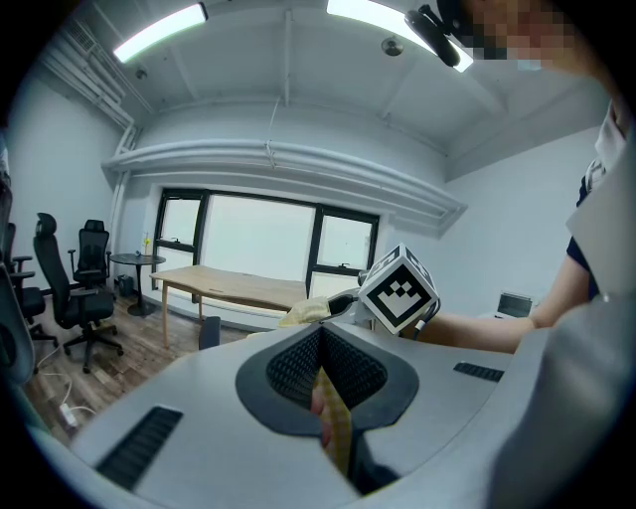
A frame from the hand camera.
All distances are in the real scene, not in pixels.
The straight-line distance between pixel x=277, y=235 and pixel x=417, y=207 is 2.17 m.
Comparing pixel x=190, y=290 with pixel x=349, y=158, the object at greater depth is pixel x=349, y=158.
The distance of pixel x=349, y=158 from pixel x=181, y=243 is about 2.74 m.
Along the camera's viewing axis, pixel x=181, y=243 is 1.95 m out.
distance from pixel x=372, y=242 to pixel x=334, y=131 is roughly 1.72 m
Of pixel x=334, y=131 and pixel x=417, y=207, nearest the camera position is pixel x=334, y=131.
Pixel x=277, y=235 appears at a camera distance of 2.15 m.
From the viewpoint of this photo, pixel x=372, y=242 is 2.29 m away.
